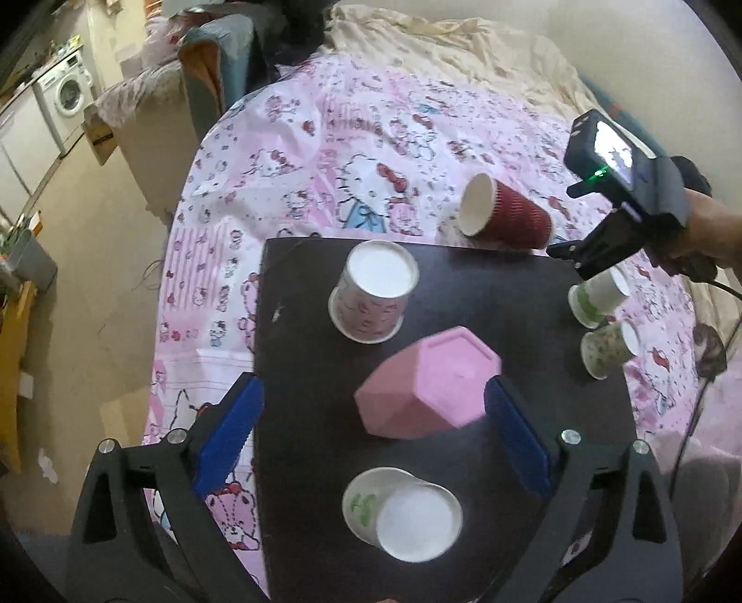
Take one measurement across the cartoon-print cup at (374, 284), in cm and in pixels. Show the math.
True size ≈ 9.1 cm
Endpoints: (354, 340), (391, 242)
Apparent size = √((391 - 354)² + (340 - 242)²) = 105 px
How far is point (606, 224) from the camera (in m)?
0.197
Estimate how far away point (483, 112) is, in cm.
54.0
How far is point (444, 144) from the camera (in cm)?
44.7
